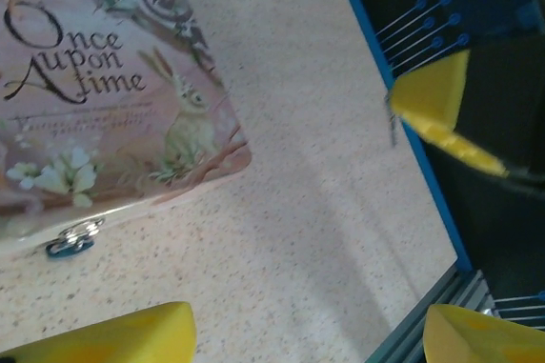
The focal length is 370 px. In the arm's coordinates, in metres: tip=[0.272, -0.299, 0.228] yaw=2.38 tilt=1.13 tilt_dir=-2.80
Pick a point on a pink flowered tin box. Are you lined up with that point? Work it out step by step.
Pink flowered tin box: at (118, 120)
Spot straight below the gripper: (75, 348)
Error right in the picture ~ -0.029 m, ignoring height (the point only appears right of the landing spot because of the viewpoint)
Error up in the picture ~ 0.117 m
Picture right, in the arm's axes = (cos(yaw), sin(yaw)) = (cos(2.38), sin(2.38)) = (-0.724, 0.690)
Picture up, in the arm's axes = (-sin(yaw), cos(yaw)) = (-0.690, -0.724)
Move = error right * picture right + error up * picture up = -0.029 * (-0.724, 0.690) + 0.117 * (-0.690, -0.724) = (-0.060, -0.105) m
New position = tip + move = (0.272, -0.299) + (-0.060, -0.105) = (0.212, -0.404) m
Distance to move = sqrt((-0.060)**2 + (-0.105)**2) = 0.121 m
Lined up (within 0.02 m)? 0.121 >= 0.02, so no
